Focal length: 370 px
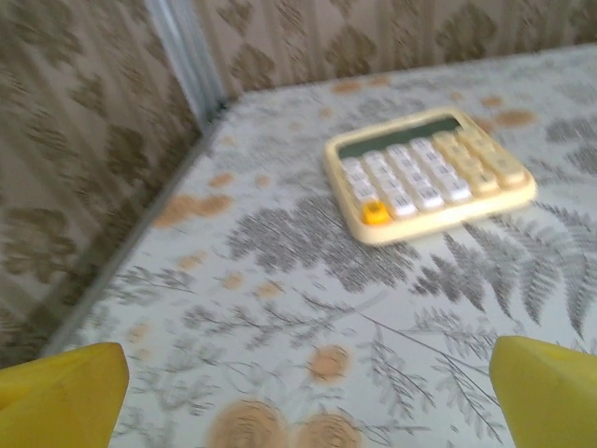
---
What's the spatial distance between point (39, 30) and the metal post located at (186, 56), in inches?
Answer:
approximately 8.0 in
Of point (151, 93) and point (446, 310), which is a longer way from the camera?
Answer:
point (151, 93)
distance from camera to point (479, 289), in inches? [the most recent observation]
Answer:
approximately 8.1 in
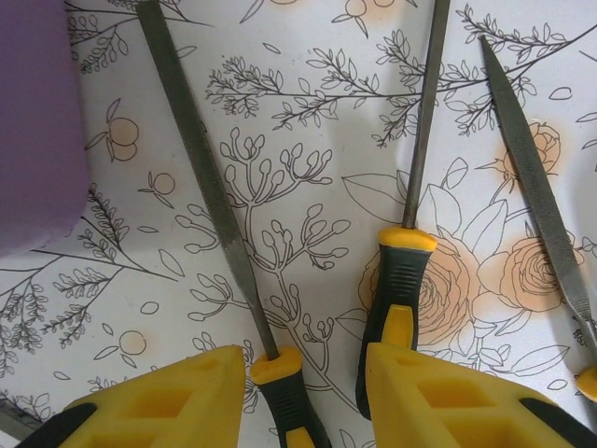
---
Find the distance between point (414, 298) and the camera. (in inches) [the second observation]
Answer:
approximately 4.3 in
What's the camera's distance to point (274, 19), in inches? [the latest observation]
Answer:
approximately 4.3 in
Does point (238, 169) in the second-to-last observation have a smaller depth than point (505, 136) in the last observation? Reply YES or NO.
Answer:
NO
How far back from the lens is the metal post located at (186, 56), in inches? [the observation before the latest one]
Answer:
approximately 19.6 in
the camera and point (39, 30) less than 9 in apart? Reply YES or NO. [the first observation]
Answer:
NO
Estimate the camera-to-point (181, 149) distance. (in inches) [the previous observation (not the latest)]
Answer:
approximately 20.0 in
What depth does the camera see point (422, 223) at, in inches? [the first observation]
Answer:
approximately 9.1 in
